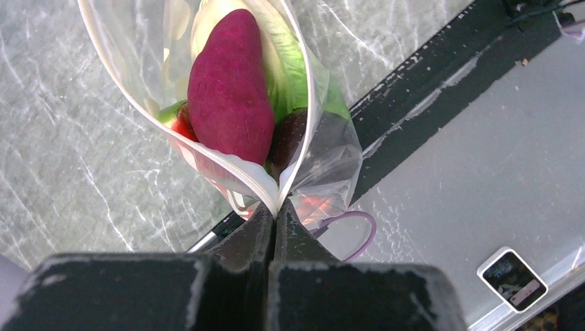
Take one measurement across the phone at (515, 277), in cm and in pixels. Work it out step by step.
Real size ≈ 7.8 cm
Edge pixels: (497, 295), (528, 265)
Size in the image = √((528 − 497)² + (295 − 265)²) = 43 px
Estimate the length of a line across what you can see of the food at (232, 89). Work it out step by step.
Real size ≈ 4.6 cm
Edge pixels: (188, 97), (265, 84)
Size in the image = √((265 − 188)² + (97 − 84)²) = 78 px
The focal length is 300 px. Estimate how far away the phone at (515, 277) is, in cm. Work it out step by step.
Depth = focal length × real size ÷ size in the image = 300 × 7.8 ÷ 43 = 54.4 cm
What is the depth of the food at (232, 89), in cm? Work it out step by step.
Depth = focal length × real size ÷ size in the image = 300 × 4.6 ÷ 78 = 17.7 cm
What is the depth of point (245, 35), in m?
0.186
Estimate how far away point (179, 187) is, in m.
0.435
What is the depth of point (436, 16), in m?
0.404
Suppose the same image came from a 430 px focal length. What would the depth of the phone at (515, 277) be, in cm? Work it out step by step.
Depth = focal length × real size ÷ size in the image = 430 × 7.8 ÷ 43 = 78.0 cm
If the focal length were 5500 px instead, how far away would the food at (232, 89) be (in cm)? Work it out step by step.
Depth = focal length × real size ÷ size in the image = 5500 × 4.6 ÷ 78 = 324.4 cm
